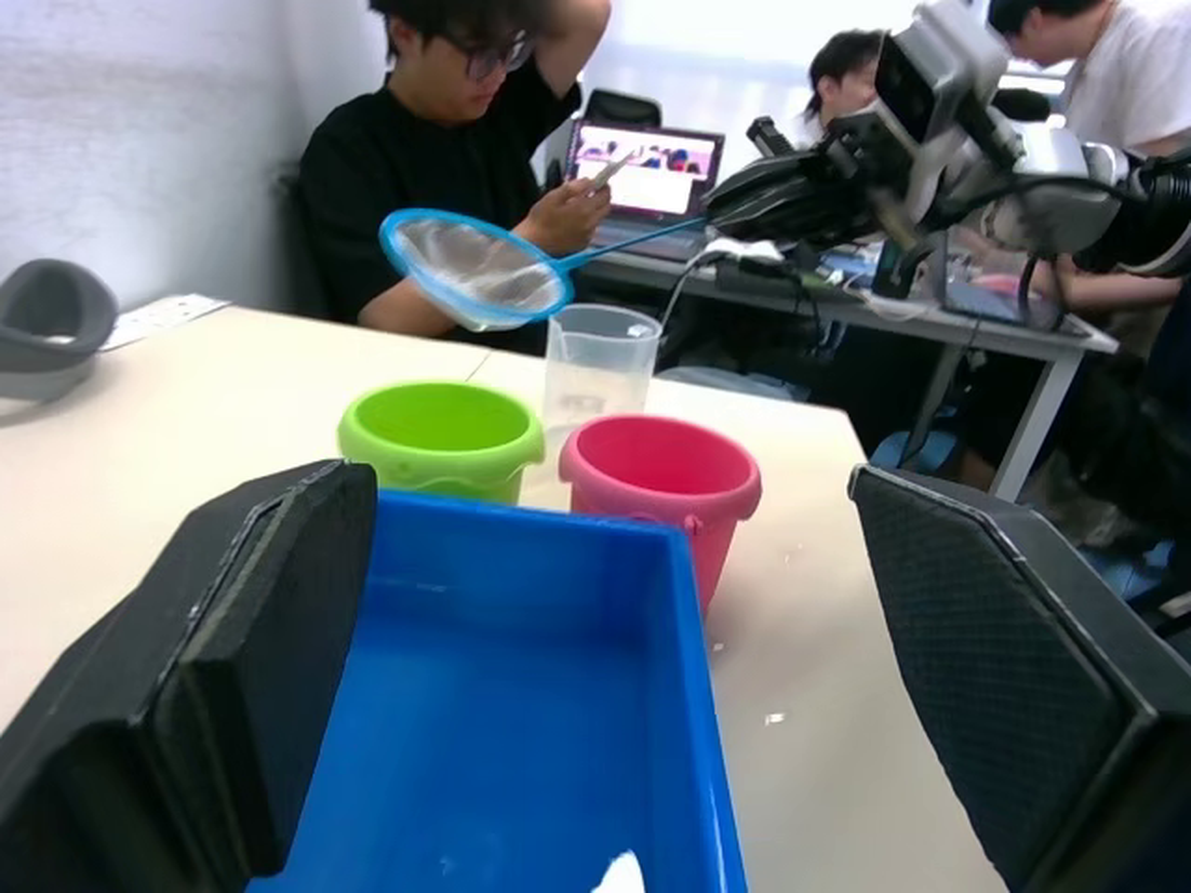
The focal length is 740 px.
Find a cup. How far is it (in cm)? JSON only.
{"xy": [602, 348], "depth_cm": 59.0}
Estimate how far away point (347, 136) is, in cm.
99.9
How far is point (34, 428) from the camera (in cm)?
58.0
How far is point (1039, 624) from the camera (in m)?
0.064
